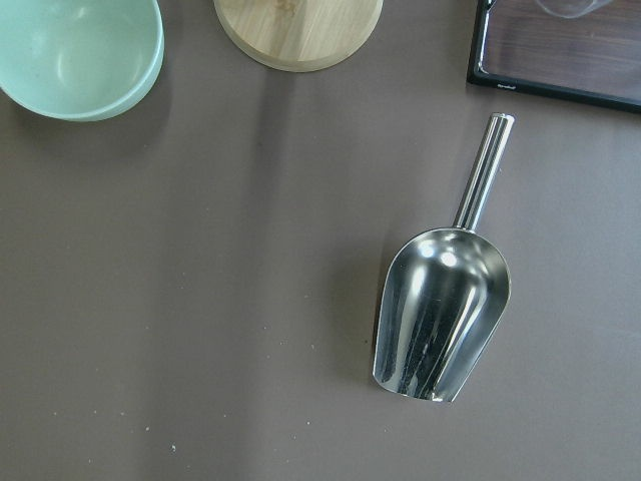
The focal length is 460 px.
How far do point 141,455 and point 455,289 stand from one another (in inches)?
11.55

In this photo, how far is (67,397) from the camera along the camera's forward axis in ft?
1.264

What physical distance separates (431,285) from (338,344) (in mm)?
93

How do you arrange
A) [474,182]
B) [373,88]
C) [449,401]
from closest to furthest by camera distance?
[474,182] → [449,401] → [373,88]

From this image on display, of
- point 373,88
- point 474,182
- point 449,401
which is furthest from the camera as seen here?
point 373,88

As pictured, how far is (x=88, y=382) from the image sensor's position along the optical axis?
15.22 inches

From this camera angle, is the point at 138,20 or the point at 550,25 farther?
the point at 550,25

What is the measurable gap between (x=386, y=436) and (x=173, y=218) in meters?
0.259

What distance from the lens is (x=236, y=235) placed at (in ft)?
1.307

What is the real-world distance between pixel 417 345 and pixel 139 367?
23.2 centimetres

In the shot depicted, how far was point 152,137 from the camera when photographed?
0.402m

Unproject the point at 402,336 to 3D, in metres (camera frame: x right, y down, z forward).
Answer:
(0.066, 0.080, 0.381)

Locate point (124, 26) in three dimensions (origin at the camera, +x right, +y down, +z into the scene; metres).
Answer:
(-0.166, -0.179, 0.389)

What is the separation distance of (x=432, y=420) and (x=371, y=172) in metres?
0.218

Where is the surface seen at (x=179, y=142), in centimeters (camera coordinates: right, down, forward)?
(-12.3, -8.4, 40.2)

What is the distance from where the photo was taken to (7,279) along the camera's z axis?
390 millimetres

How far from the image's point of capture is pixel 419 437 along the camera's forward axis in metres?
0.392

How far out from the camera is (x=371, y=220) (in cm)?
40.3

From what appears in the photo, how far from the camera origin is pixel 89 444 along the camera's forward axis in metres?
0.383

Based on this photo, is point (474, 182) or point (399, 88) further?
point (399, 88)

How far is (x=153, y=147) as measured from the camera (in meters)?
0.401

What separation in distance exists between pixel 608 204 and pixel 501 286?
0.140 meters

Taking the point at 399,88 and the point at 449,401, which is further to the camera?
the point at 399,88
